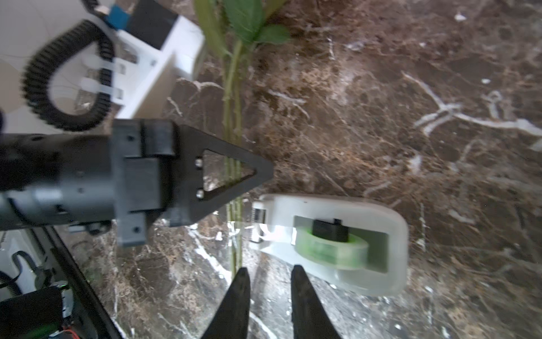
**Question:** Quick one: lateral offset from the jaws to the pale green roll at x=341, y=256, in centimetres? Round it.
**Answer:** right 4 cm

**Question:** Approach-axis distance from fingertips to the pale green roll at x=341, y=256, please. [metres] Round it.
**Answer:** 0.02 m

